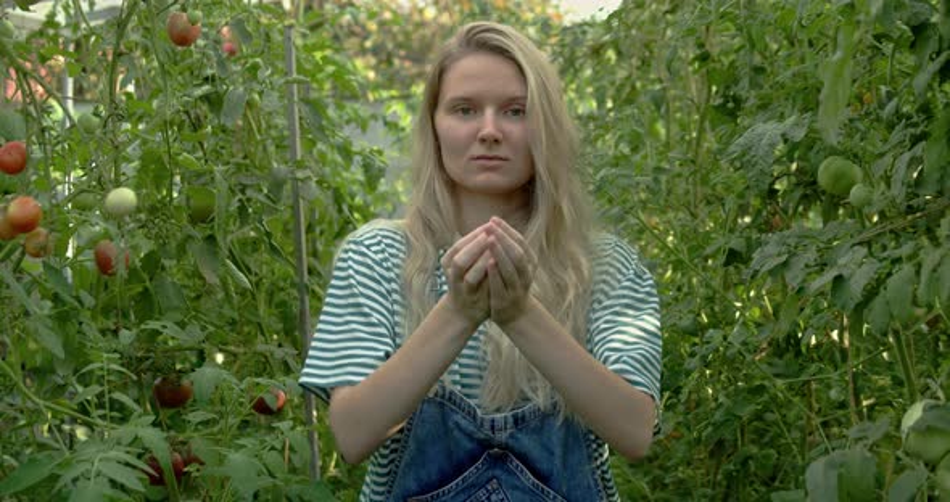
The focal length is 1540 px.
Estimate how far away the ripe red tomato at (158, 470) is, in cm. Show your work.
Opposite edges: (146, 464), (186, 464)
Physical size ≈ 5.3 cm
Size in pixels = 186 − 146 = 40 px
Depth = focal length × physical size ÷ size in pixels = 1540 × 5.3 ÷ 40 = 204.1 cm
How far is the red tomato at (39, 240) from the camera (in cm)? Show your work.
Opposite edges: (38, 227), (38, 258)
Physical size ≈ 3.7 cm
Size in pixels = 258 − 227 = 31 px
Depth = focal length × physical size ÷ size in pixels = 1540 × 3.7 ÷ 31 = 183.8 cm
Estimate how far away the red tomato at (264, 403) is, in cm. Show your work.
Opposite edges: (252, 408), (286, 395)
Physical size ≈ 5.2 cm
Size in pixels = √((286 − 252)² + (408 − 395)²) = 36 px
Depth = focal length × physical size ÷ size in pixels = 1540 × 5.2 ÷ 36 = 222.4 cm
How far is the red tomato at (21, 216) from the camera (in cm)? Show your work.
Opposite edges: (24, 195), (24, 233)
Physical size ≈ 4.3 cm
Size in pixels = 233 − 195 = 38 px
Depth = focal length × physical size ÷ size in pixels = 1540 × 4.3 ÷ 38 = 174.3 cm
